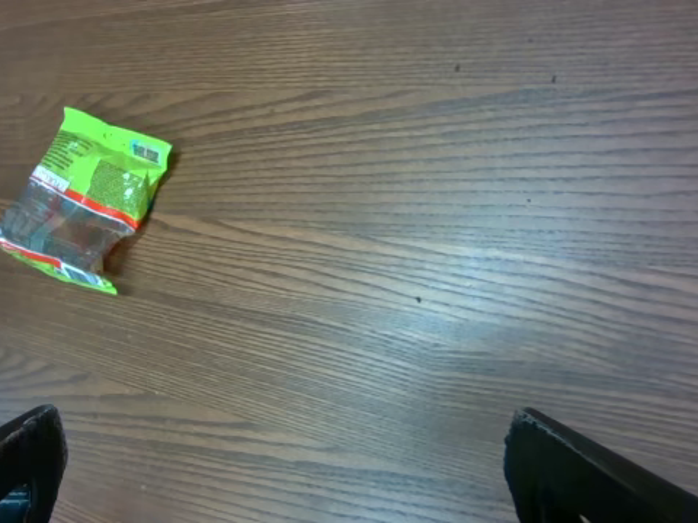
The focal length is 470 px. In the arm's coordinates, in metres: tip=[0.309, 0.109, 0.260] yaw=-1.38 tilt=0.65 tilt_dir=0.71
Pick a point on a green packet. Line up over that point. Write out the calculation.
Green packet: at (80, 208)
Going straight down, the gripper lands at: (414, 351)
Error right in the image ≈ -0.299 m
Error up in the image ≈ 0.126 m
Image right, in the arm's axes = (cos(yaw), sin(yaw)) = (cos(-1.38), sin(-1.38)) = (0.190, -0.982)
Image up, in the arm's axes = (-sin(yaw), cos(yaw)) = (0.982, 0.190)
Move = error right · image right + error up · image up = -0.299 · (0.190, -0.982) + 0.126 · (0.982, 0.190) = (0.067, 0.318) m
Goal = tip + move = (0.309, 0.109) + (0.067, 0.318) = (0.376, 0.427) m
Distance to move = √(0.067² + 0.318²) = 0.325 m
Lined up before the move (within 0.02 m)? 0.325 ≥ 0.02, so no
